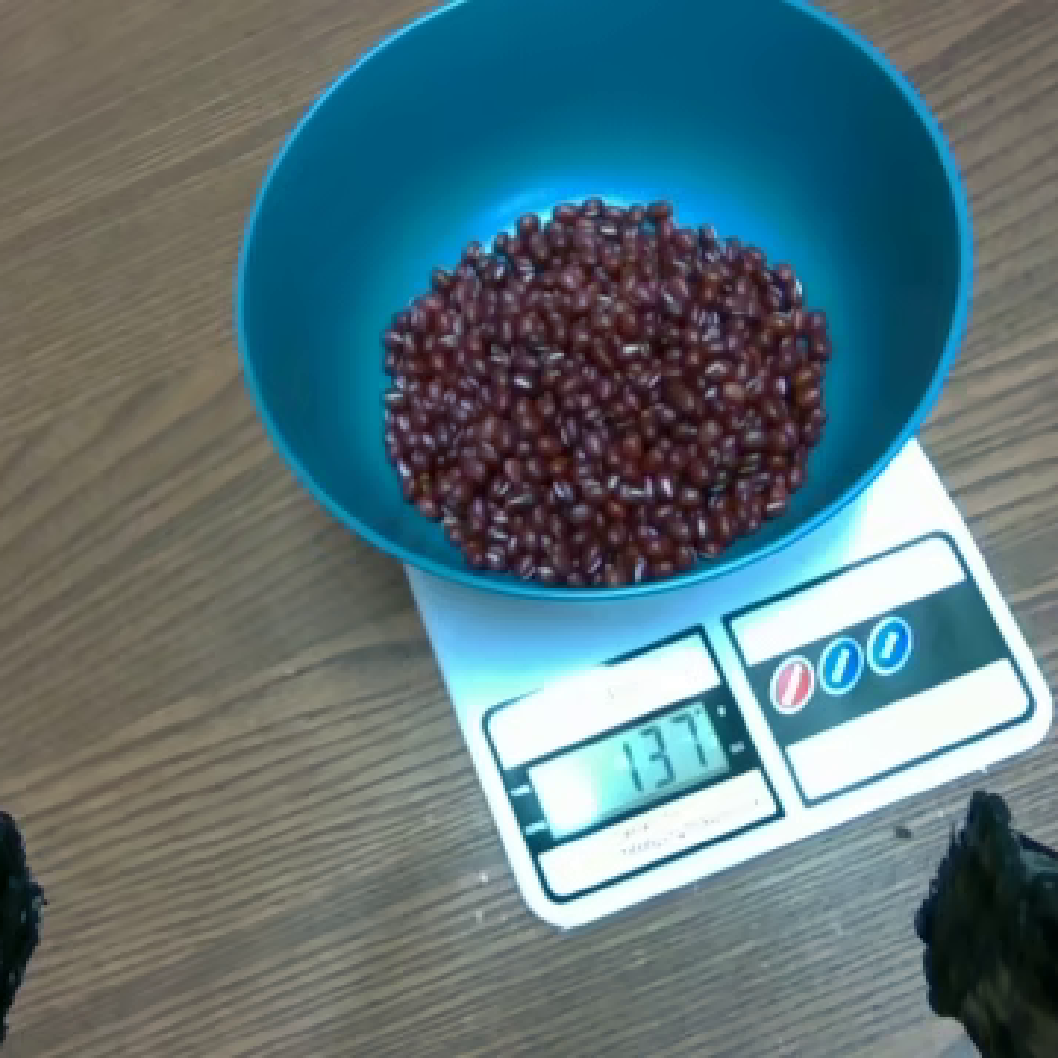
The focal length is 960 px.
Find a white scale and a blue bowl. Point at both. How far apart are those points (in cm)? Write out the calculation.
White scale: at (703, 718), depth ≈ 26.4 cm
Blue bowl: at (527, 104), depth ≈ 27.4 cm
Offset in the image plane ≈ 18.1 cm
Depth offset = 27.4 - 26.4 = 1.0 cm
Distance = √(offset in the image plane² + depth offset²) = √(18.1² + 1.0²) = 18.1 cm
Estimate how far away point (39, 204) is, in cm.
38.4
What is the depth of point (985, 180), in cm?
32.4
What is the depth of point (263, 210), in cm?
23.7
